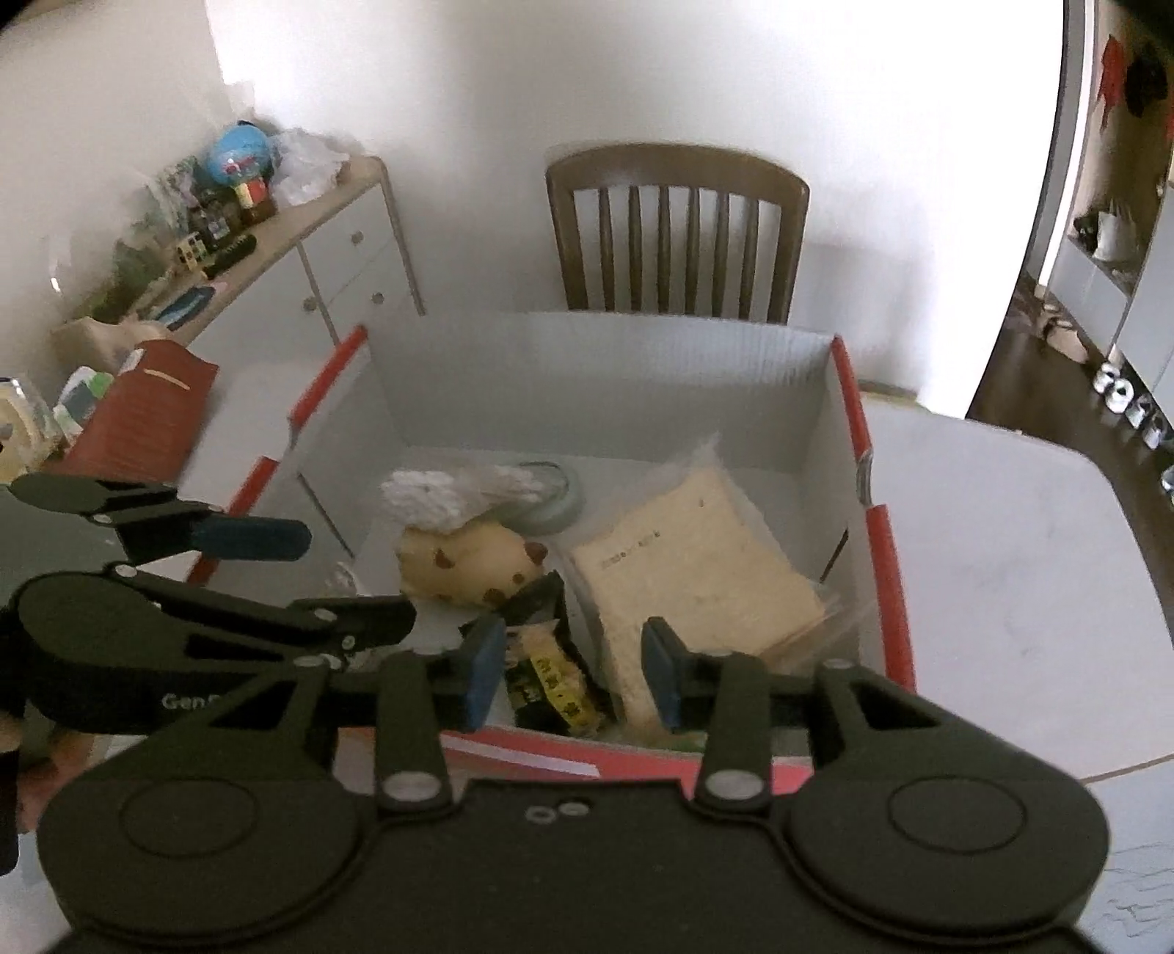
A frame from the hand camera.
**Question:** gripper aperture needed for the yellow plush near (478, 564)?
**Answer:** Roughly 4 centimeters.

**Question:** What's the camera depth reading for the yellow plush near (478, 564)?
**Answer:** Roughly 26 centimeters.

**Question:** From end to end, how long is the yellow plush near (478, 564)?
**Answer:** Roughly 7 centimeters.

